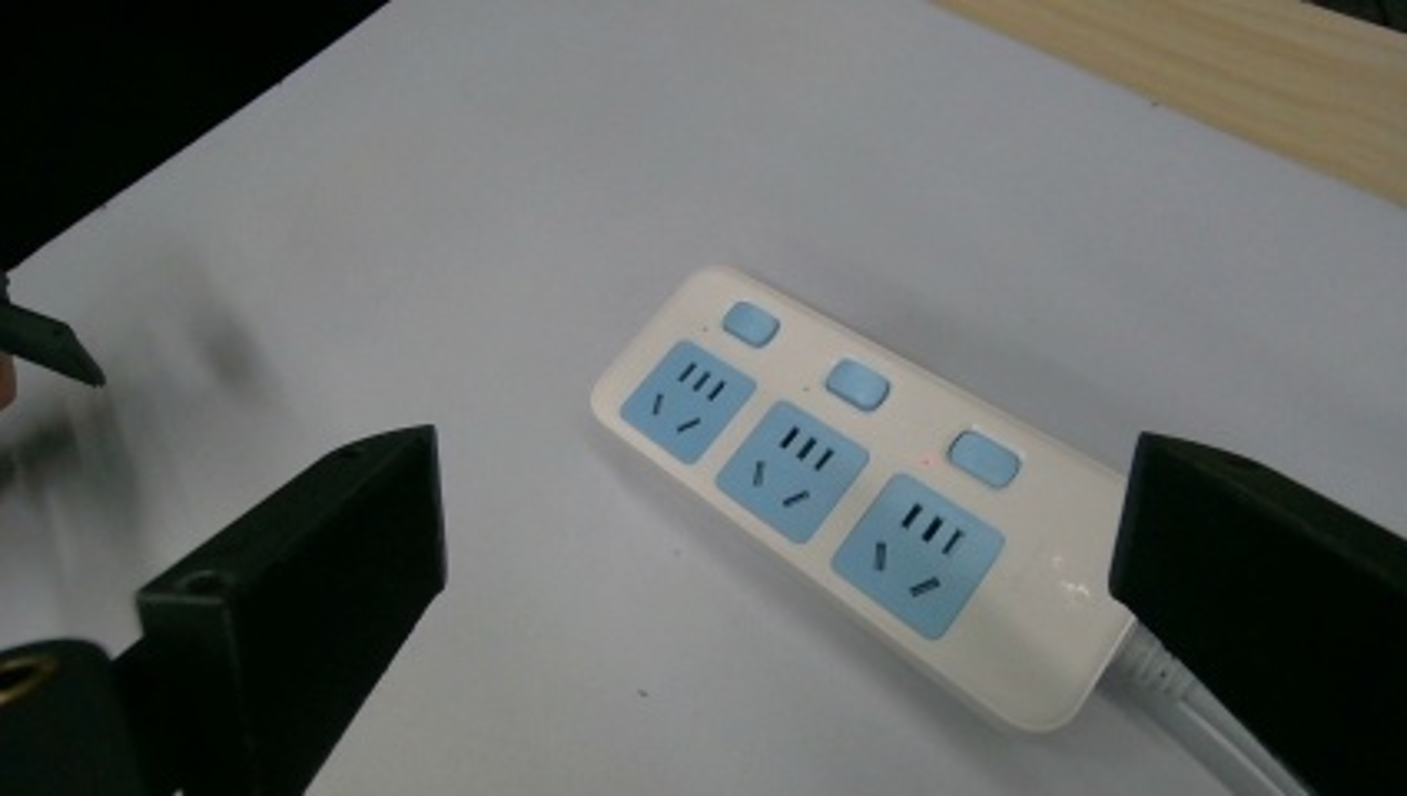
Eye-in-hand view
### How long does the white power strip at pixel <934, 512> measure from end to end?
16.3 cm

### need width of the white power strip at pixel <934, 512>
6.9 cm

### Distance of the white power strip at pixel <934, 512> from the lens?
19.5 cm

